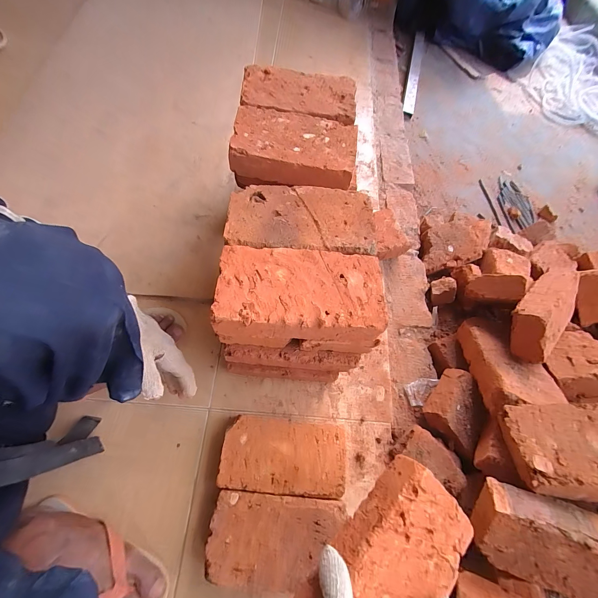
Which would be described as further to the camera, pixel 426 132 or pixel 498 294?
pixel 426 132

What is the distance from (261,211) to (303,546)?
46.1 centimetres

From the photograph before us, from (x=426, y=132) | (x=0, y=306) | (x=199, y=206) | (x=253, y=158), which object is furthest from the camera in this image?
(x=426, y=132)

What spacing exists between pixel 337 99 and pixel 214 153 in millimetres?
380

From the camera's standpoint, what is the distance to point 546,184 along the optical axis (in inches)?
33.11

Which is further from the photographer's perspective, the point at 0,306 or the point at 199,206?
the point at 199,206

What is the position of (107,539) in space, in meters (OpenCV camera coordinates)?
(-0.264, 0.332, 0.388)

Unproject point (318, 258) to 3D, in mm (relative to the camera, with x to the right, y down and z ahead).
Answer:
(24, -50, 346)

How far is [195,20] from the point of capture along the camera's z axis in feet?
2.96

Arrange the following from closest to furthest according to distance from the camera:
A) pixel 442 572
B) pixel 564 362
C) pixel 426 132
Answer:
pixel 442 572, pixel 564 362, pixel 426 132

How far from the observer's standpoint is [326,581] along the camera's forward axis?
9.98 inches

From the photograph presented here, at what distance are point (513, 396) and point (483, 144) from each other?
84.1cm

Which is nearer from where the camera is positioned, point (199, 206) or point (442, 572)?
point (442, 572)

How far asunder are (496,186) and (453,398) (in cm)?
70.8

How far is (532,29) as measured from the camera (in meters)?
1.02

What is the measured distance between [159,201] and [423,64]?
1.03 m

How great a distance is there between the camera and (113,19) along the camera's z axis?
88.9cm

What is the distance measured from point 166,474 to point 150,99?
93.3cm

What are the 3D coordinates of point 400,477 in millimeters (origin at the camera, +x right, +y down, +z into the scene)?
(114, 202, 317)

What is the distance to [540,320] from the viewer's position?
42.1cm

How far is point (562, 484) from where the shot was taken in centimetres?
32.7

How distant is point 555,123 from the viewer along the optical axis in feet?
3.20

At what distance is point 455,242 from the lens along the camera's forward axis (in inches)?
26.26
